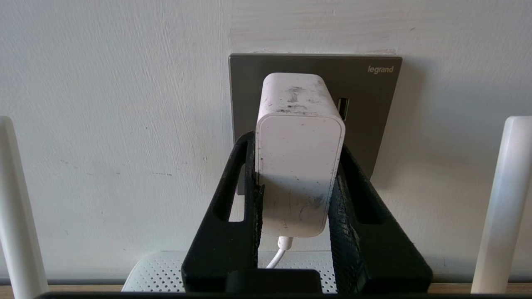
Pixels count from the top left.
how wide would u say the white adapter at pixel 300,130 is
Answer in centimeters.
3.0

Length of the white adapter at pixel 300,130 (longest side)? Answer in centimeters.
7.5

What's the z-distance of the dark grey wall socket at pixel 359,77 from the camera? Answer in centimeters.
14.6

